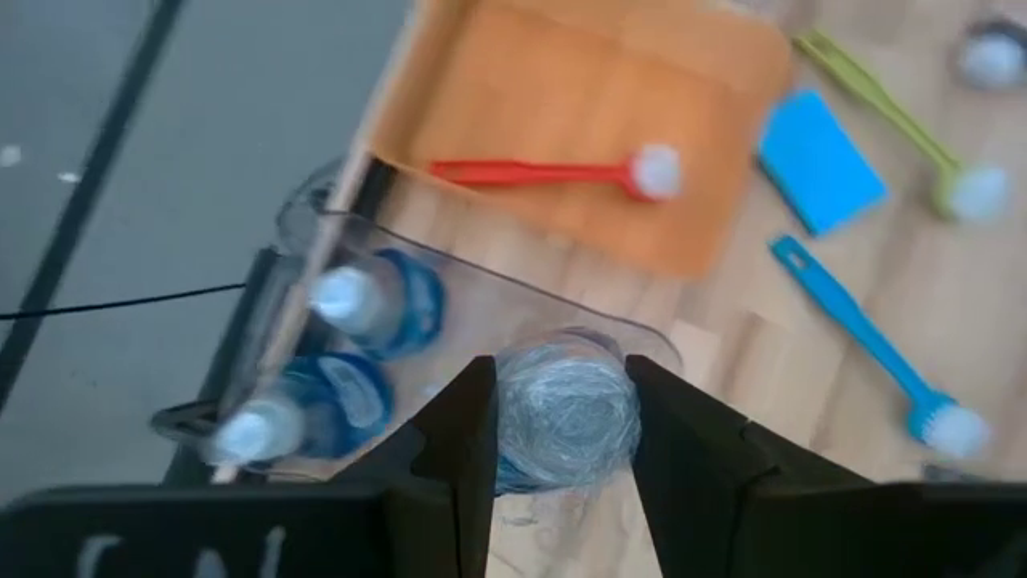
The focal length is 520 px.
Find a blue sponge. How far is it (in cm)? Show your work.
Pixel: (828, 183)
Endpoints: (775, 110), (853, 217)
Span in pixels = sqrt((853 - 775)^2 + (217 - 110)^2) = 132 px
Physical span: about 10.1 cm
Depth = focal length * physical span / span in pixels = 520 * 10.1 / 132 = 39.8 cm
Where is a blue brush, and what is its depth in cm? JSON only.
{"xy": [950, 427], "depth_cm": 36.3}
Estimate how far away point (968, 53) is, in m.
0.396
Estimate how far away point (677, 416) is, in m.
0.075
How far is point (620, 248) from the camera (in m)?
0.414
